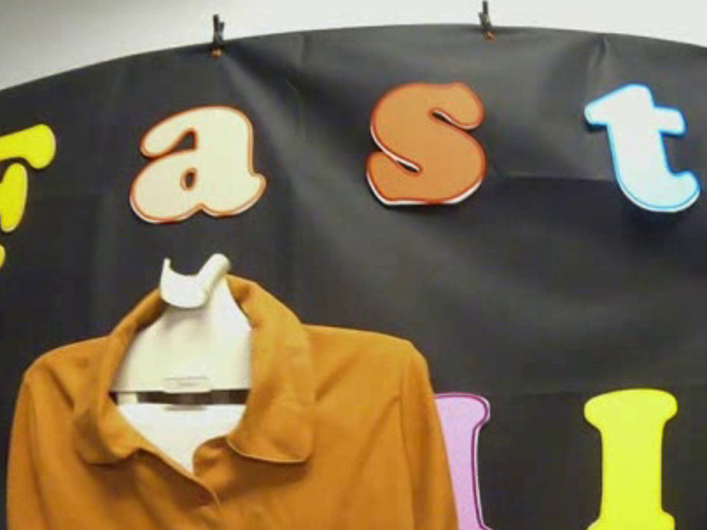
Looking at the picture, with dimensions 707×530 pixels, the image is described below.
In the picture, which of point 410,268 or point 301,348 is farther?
point 410,268

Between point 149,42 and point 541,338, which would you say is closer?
point 541,338

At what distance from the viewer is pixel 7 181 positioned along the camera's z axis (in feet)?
3.030

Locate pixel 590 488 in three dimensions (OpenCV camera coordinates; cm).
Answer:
(37.0, 39.9, 78.0)

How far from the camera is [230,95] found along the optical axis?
94.9cm

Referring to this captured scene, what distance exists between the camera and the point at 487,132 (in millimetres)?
908

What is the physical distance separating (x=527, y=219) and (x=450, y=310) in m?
0.208

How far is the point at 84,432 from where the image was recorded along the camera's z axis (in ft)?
1.421

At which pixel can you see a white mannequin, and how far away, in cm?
(188,352), 47.8 cm

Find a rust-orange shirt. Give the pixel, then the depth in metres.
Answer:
(287, 509), 0.417 metres

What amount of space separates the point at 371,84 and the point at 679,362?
739mm

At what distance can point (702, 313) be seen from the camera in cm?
82.8

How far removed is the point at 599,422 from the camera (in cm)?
80.0

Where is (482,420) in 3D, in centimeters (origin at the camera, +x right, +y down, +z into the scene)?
(19.2, 26.8, 81.9)

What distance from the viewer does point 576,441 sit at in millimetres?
798

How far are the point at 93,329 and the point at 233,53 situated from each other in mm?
596

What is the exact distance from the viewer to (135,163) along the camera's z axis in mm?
924

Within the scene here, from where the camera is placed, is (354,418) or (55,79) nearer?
(354,418)

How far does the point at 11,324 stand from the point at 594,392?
0.976 m
